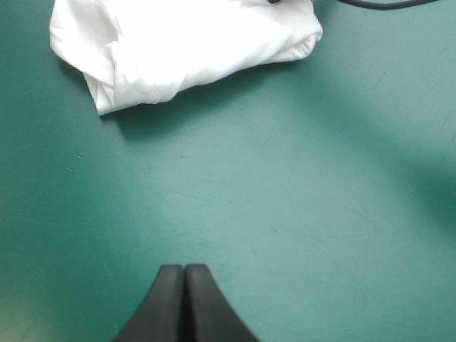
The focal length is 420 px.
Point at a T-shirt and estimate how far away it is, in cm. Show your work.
Location: (177, 48)
Endpoints: (60, 57), (303, 57)
Size in pixels = 303 - 60 = 243 px
Physical size ≈ 21.7 cm
Distance from the camera = focal length * physical size / size in pixels = 420 * 21.7 / 243 = 37.5 cm
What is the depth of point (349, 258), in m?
0.347
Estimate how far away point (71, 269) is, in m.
0.346
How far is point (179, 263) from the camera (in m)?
0.346
